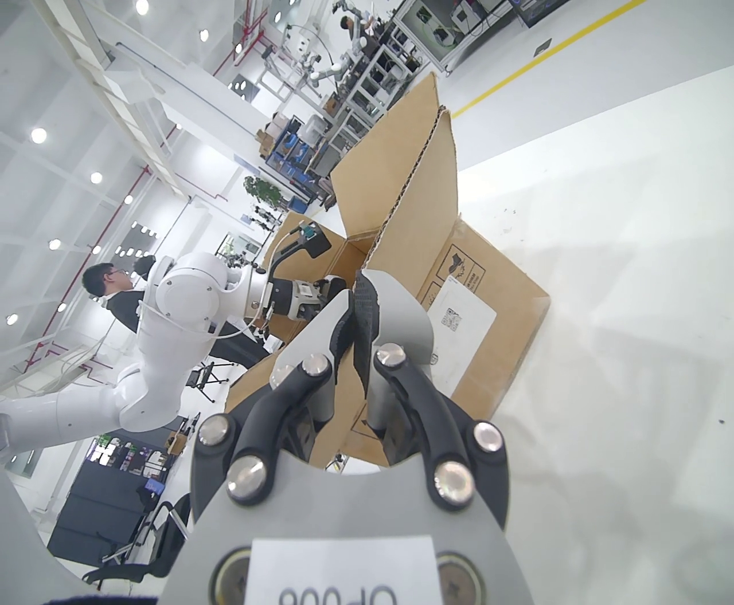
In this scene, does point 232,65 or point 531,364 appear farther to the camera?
point 232,65

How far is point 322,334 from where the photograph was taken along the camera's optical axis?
102 mm

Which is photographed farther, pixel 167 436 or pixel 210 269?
pixel 167 436

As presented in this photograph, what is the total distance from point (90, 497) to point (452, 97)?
7065mm

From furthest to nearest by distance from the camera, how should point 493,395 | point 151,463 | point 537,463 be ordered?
point 151,463 > point 493,395 > point 537,463

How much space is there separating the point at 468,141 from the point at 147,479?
21.113 feet

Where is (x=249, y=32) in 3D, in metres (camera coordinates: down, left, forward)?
(-5.376, 2.226, 5.389)

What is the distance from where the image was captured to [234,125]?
198.49 inches

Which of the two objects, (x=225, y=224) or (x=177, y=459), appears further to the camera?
(x=225, y=224)

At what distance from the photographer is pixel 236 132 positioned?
506.5cm

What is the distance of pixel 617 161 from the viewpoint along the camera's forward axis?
0.304 metres

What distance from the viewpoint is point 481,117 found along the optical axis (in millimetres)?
1968

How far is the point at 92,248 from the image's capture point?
229.49 inches

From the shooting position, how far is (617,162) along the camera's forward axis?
0.998 feet

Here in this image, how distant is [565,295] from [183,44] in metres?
7.155

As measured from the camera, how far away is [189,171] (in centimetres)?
634.0

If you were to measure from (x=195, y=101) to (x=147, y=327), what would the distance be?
6154 millimetres

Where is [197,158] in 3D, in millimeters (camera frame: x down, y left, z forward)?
(-3089, 3721, 6307)

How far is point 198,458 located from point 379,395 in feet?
0.163

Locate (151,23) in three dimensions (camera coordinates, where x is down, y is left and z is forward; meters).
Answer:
(-4.383, 3.353, 4.047)

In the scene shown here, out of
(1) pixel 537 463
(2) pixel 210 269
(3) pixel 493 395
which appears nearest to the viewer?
(1) pixel 537 463

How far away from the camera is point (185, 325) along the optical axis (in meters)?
0.366

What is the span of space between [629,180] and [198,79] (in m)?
6.516
